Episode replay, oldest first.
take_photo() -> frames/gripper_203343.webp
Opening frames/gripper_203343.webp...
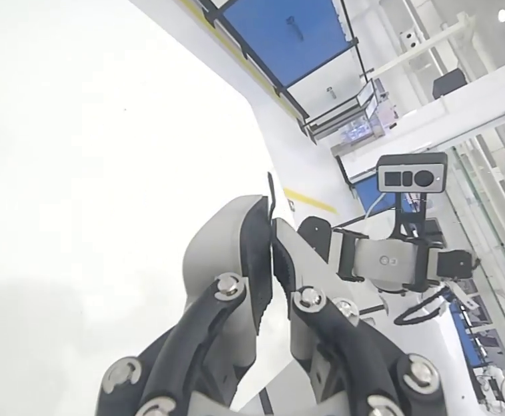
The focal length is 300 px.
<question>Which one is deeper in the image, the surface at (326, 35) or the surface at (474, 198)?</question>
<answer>surface at (474, 198)</answer>
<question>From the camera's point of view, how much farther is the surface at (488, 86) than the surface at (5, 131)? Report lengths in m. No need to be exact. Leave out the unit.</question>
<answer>2.3</answer>
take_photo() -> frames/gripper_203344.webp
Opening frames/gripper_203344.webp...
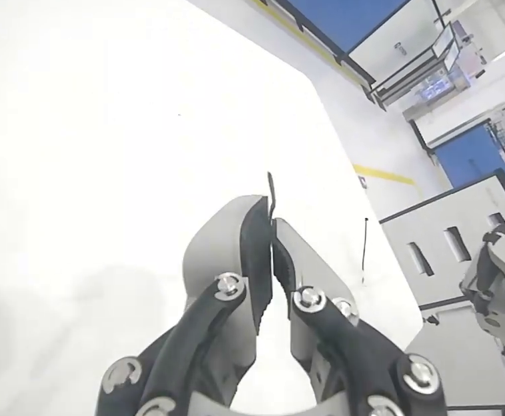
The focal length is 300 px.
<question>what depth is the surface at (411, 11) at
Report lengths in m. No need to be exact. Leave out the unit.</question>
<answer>2.4</answer>
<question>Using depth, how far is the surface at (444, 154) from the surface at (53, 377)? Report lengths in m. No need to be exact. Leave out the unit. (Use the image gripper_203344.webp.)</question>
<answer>4.0</answer>
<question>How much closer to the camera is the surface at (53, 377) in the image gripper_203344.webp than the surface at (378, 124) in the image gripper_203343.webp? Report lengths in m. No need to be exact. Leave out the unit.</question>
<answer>3.2</answer>
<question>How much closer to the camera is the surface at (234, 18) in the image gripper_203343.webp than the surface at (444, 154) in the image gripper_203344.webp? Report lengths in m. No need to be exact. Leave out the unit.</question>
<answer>1.3</answer>
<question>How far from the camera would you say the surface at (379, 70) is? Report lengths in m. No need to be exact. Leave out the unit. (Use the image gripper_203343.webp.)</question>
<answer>3.6</answer>
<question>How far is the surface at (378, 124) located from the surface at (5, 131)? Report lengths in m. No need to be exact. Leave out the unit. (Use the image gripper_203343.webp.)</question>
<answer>3.7</answer>
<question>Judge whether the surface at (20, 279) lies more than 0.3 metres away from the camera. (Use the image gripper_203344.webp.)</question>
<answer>no</answer>
